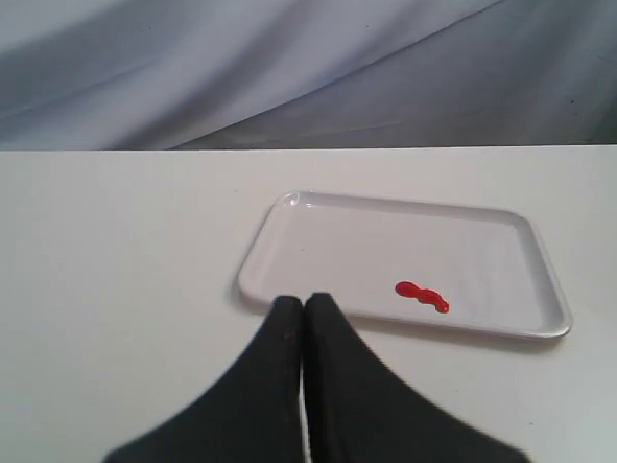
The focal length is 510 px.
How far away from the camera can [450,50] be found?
109.9cm

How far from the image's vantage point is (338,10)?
0.998 metres

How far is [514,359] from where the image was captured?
14.85 inches

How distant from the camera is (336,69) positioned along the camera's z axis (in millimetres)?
1059

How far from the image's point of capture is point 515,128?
48.24 inches

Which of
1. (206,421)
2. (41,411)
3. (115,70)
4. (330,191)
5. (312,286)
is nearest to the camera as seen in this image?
(206,421)

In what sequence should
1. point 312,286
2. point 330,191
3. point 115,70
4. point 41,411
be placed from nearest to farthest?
point 41,411, point 312,286, point 330,191, point 115,70

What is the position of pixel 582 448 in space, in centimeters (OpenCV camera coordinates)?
(16.3, 12.9, 31.7)

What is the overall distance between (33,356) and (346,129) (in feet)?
2.842

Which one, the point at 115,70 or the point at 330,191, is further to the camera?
the point at 115,70

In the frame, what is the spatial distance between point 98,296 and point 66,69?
74.2 cm

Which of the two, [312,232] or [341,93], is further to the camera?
[341,93]

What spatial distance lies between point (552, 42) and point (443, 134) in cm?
30.0

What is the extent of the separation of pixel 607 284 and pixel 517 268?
0.071m

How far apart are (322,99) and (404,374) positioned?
2.704ft

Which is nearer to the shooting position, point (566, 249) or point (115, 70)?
point (566, 249)

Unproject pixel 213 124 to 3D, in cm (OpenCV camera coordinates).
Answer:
(-20.9, -23.4, 112.0)

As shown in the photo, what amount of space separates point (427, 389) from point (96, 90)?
0.938 meters

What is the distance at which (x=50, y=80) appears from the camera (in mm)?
1009

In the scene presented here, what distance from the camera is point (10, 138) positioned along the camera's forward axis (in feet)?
3.436

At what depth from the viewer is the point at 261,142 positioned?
1150 millimetres

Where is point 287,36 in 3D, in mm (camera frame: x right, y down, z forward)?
(-42, -391, 1021)

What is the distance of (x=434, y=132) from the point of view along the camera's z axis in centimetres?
118.2
